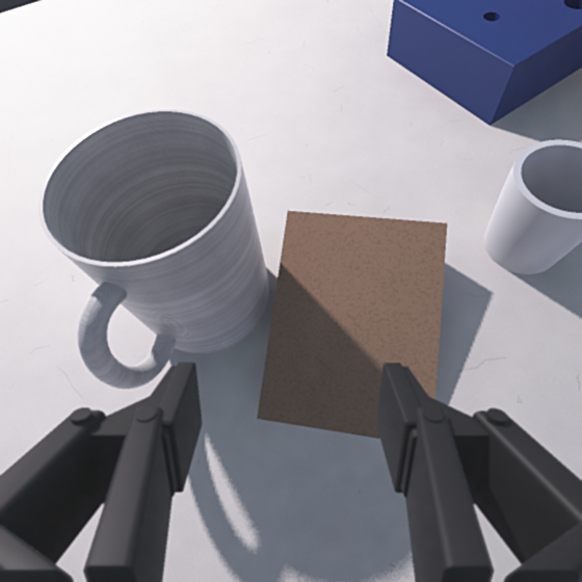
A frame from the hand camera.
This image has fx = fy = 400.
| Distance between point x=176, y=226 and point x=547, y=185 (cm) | 20.4 centimeters |
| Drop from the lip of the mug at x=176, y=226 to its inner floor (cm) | 9.2 centimeters |
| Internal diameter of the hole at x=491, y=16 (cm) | 1.1 centimeters |
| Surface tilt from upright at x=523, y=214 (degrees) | 3 degrees |
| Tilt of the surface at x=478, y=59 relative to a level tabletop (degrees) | 90 degrees |
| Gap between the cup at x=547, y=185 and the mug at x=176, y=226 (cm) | 12.1 centimeters |
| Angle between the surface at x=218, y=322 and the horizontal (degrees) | 88 degrees |
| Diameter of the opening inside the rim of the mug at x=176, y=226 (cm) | 7.5 centimeters |
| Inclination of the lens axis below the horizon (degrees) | 62 degrees |
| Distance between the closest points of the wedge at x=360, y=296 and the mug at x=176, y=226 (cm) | 0.6 centimeters |
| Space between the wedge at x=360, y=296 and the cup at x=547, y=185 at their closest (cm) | 2.7 centimeters |
